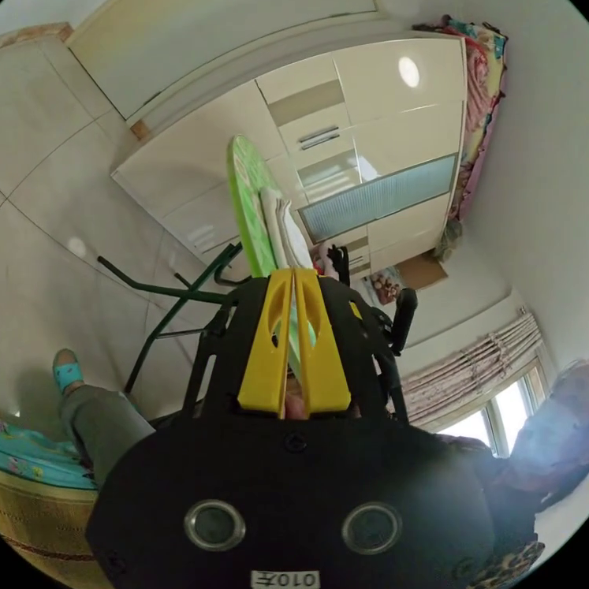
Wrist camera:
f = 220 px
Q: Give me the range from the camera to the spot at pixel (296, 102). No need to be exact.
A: The camera is 92 cm from the spot at pixel (296, 102).
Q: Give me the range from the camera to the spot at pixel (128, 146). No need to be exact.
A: The camera is 115 cm from the spot at pixel (128, 146).
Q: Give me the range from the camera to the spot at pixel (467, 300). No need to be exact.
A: The camera is 263 cm from the spot at pixel (467, 300).
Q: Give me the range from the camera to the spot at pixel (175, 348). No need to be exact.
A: The camera is 124 cm from the spot at pixel (175, 348).
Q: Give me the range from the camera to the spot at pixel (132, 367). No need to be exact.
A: The camera is 90 cm from the spot at pixel (132, 367).
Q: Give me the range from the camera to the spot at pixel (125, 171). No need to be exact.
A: The camera is 94 cm from the spot at pixel (125, 171).
